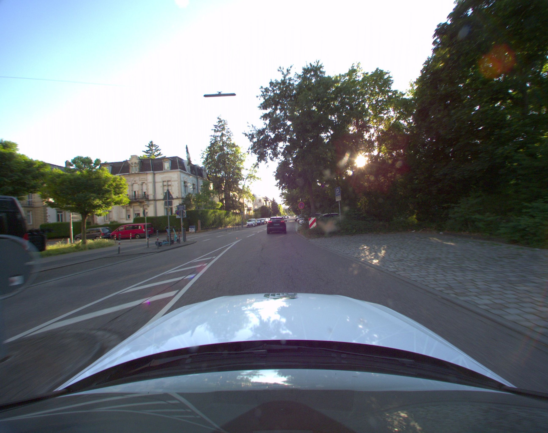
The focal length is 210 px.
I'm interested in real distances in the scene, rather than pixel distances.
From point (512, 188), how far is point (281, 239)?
36.4ft

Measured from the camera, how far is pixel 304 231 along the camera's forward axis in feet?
50.9

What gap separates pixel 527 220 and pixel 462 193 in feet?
24.1

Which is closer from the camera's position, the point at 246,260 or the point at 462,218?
the point at 246,260

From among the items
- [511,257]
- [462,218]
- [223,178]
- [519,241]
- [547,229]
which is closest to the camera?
[511,257]

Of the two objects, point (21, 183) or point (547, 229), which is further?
point (21, 183)

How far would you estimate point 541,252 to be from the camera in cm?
607

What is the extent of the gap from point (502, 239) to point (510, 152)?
3.40 metres

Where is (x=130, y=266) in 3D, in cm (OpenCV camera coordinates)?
(-547, 187, 764)

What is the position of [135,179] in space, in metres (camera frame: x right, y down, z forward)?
(-24.65, -6.17, 35.53)

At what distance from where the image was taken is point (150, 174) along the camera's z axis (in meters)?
35.3

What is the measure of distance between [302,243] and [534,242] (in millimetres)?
8681

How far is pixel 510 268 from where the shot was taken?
4805 mm

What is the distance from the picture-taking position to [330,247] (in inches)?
381

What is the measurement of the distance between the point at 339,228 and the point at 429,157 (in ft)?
21.4

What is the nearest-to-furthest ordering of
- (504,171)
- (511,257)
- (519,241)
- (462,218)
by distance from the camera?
(511,257) < (519,241) < (504,171) < (462,218)

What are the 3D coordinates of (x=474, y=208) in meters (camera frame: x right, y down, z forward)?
(9.35, -0.30, 9.75)

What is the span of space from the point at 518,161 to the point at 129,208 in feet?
147

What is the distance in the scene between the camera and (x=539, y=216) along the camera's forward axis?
21.4ft

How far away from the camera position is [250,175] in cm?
5726

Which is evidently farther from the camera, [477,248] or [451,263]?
[477,248]

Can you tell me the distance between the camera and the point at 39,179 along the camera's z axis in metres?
11.1

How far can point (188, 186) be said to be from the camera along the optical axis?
124 feet
